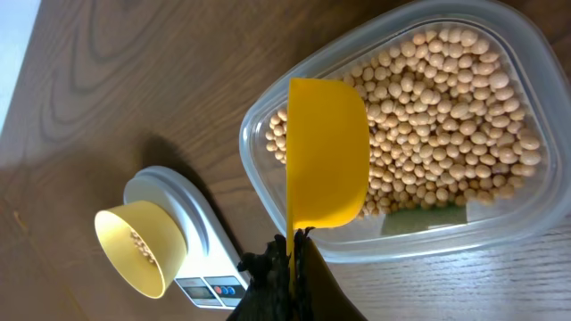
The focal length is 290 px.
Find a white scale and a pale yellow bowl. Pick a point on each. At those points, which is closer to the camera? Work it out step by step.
White scale: at (209, 279), depth ≈ 38.4 cm
Pale yellow bowl: at (139, 215), depth ≈ 31.4 cm
Compare the depths: 31.4 < 38.4
Closer to the camera: pale yellow bowl
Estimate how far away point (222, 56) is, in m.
0.265
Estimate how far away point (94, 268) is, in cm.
68.6
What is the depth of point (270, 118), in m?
0.188
